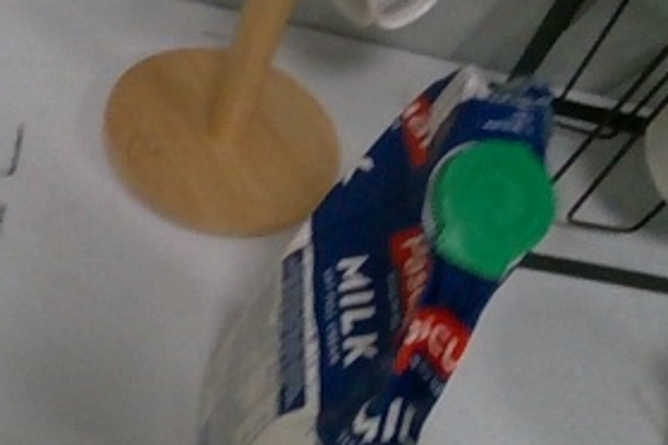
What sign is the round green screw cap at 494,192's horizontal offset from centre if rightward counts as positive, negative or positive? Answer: Positive.
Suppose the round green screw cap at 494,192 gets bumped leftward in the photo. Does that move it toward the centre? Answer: Yes.
